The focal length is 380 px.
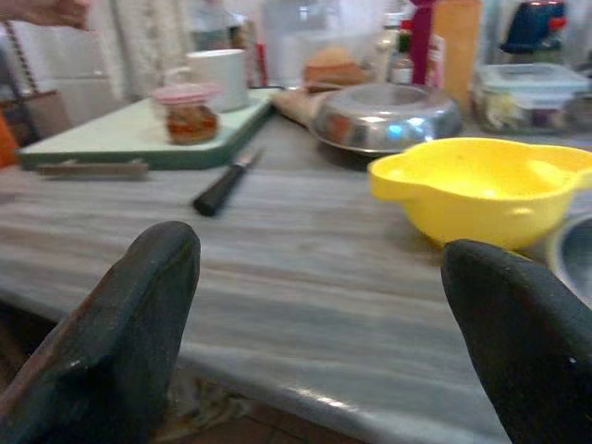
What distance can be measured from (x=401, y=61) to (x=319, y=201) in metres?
0.324

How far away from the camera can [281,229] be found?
296mm

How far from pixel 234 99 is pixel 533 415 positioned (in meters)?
0.564

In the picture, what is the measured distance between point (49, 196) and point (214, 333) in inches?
11.62

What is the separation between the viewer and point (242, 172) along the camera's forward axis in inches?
15.54

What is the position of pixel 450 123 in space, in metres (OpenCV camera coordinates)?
(0.155, -0.099, 0.384)

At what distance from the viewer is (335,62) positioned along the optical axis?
20.67 inches

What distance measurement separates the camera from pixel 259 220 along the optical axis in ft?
1.025

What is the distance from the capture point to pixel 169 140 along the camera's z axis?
18.30 inches

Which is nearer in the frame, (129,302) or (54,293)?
(129,302)

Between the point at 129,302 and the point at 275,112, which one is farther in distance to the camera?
the point at 275,112

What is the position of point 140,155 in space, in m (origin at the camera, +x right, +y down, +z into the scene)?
(-0.186, -0.075, 0.436)

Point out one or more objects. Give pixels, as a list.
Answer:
- yellow bowl [486, 190]

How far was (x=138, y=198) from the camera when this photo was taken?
1.215 feet

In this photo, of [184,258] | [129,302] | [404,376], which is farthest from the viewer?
[404,376]

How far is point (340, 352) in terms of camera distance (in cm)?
18.9

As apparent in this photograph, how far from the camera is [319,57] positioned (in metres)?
0.532

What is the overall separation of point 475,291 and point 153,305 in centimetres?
6.8
